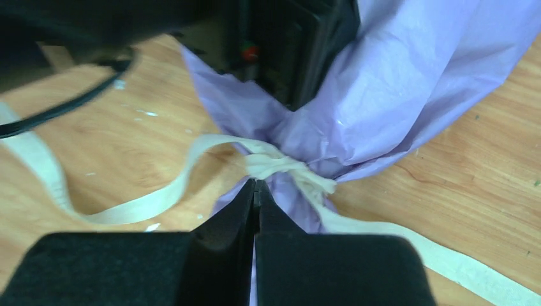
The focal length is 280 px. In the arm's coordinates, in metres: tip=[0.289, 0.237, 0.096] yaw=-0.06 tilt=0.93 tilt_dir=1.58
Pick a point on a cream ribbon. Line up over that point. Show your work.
Cream ribbon: pixel (281, 167)
Spot straight below the gripper: (270, 180)
Error right in the image ≈ 0.011 m
Error up in the image ≈ 0.011 m
Image right, in the arm's axes = (cos(yaw), sin(yaw)) = (cos(-0.06), sin(-0.06)) = (0.998, -0.060)
Image up, in the arm's axes = (-sin(yaw), cos(yaw)) = (0.060, 0.998)
Move = error right × image right + error up × image up = 0.011 × (0.998, -0.060) + 0.011 × (0.060, 0.998) = (0.012, 0.010) m
Target = tip + move = (0.289, 0.237) + (0.012, 0.010) = (0.301, 0.247) m
Length of the move = √(0.012² + 0.010²) = 0.016 m
Already lined up (within 0.02 m)? 0.016 < 0.02, so yes
